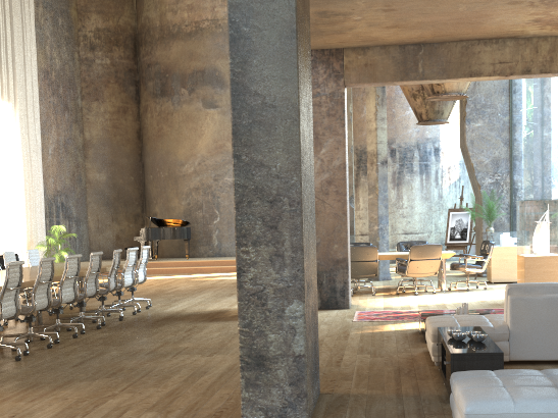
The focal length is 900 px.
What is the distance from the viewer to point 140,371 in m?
8.19

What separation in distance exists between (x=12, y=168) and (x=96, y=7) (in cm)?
817

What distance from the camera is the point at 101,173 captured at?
28219mm

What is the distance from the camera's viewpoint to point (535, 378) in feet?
17.2

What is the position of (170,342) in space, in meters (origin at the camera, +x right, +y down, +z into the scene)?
(-1.25, 1.53, 10.23)

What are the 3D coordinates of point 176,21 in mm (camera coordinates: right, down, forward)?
(-3070, -5572, 27604)

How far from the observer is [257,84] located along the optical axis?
5.85 m

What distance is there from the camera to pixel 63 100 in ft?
86.7

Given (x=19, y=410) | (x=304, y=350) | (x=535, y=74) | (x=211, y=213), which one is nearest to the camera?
(x=304, y=350)

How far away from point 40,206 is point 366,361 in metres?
17.0

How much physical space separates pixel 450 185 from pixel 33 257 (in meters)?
15.4

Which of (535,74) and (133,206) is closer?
(535,74)

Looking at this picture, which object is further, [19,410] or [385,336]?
[385,336]

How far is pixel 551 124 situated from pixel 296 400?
24.4m

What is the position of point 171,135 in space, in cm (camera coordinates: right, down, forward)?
(-328, -223, 2773)

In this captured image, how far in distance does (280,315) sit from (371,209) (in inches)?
547

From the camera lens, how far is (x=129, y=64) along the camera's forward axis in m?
29.1

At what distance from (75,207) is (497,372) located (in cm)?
2273

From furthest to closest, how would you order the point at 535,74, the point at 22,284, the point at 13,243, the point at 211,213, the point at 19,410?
the point at 211,213 > the point at 13,243 > the point at 535,74 > the point at 22,284 > the point at 19,410

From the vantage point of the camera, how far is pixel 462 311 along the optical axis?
9757 millimetres

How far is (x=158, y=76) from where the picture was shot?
28.0 meters

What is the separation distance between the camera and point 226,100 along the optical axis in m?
27.4

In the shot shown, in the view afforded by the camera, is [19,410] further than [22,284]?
No
